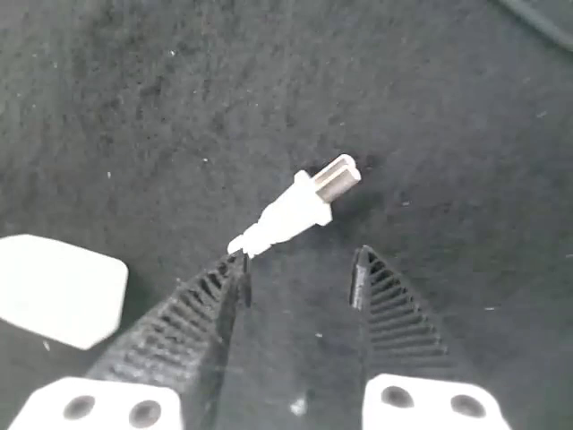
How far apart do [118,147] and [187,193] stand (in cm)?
3.2

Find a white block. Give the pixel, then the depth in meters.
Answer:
(58,288), 0.165 meters

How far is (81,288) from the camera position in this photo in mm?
163

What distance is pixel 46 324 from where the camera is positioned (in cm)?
16.7

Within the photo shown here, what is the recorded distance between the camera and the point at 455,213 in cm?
13.7

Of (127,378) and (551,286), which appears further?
(551,286)

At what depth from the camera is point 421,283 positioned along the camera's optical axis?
0.463ft

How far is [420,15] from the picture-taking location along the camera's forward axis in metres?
0.133

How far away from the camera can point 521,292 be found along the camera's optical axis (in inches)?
5.35

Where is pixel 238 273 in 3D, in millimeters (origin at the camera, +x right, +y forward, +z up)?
(-13, 118, -19)

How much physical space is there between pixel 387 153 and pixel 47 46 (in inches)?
5.26

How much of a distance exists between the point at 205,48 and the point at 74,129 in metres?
0.060

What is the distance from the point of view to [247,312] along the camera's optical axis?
15.4cm

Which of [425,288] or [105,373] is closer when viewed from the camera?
[105,373]

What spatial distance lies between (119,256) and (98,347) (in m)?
0.040

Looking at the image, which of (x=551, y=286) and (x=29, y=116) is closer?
(x=551, y=286)

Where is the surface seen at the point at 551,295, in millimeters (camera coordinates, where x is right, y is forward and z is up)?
(89, 134, -28)

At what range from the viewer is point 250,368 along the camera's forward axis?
15.7 centimetres
